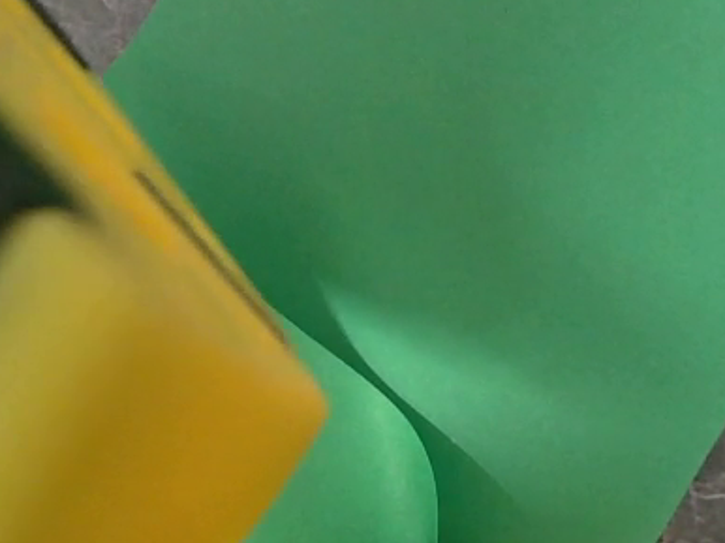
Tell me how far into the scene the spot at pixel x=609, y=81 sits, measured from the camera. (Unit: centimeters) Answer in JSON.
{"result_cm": 8.9}
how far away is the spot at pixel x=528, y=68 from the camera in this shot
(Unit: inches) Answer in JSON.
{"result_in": 3.6}
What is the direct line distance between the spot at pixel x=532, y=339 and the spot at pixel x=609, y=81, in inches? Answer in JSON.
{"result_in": 1.3}
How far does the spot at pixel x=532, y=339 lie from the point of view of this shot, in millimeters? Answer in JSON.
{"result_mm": 89}
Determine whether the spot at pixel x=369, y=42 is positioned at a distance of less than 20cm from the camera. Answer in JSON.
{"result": true}
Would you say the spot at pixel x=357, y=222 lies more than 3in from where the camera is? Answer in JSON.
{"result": true}
